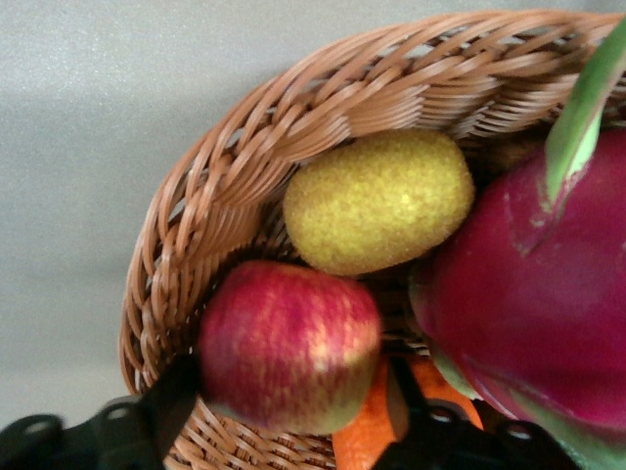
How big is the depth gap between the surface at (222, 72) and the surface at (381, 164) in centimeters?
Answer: 4.5
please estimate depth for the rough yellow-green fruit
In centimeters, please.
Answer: 11.3
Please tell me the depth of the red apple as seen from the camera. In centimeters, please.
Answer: 12.2
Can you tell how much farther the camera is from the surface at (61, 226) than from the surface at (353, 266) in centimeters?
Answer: 5.9
